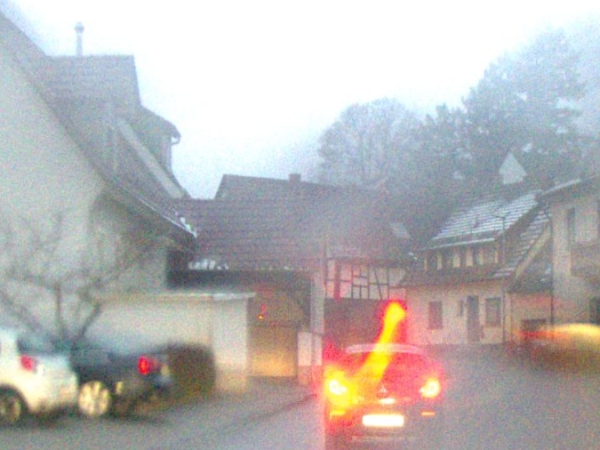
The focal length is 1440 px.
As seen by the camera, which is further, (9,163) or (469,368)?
(9,163)

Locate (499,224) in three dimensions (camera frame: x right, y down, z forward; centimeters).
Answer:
(1017, -3, 7305)

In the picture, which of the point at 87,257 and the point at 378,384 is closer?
the point at 378,384

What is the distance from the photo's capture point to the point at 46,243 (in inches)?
1340

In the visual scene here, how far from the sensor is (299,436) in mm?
18571

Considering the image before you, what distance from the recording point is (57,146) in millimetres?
34227

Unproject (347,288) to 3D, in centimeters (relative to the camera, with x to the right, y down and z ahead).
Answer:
(263, 338, 7975)

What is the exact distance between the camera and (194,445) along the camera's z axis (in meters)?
20.4

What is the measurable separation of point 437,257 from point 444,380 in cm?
5873

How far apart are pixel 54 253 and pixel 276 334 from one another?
672 inches

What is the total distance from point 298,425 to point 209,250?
28270mm

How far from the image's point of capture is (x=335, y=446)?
1851 cm

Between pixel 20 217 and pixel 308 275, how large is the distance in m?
14.1

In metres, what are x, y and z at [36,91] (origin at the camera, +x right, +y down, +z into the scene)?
(-6.19, -2.98, 34.38)

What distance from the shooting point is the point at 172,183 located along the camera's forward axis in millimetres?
51199

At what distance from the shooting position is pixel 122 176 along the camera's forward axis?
34236 mm

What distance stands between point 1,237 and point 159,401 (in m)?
11.9

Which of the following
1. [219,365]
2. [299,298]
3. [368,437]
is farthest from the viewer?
[299,298]

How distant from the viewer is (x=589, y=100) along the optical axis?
109 feet

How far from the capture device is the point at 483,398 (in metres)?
18.4

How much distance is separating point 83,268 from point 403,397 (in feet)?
54.9

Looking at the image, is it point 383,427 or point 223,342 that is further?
point 223,342

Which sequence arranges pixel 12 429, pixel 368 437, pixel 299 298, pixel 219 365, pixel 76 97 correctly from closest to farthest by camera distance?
1. pixel 368 437
2. pixel 12 429
3. pixel 219 365
4. pixel 76 97
5. pixel 299 298
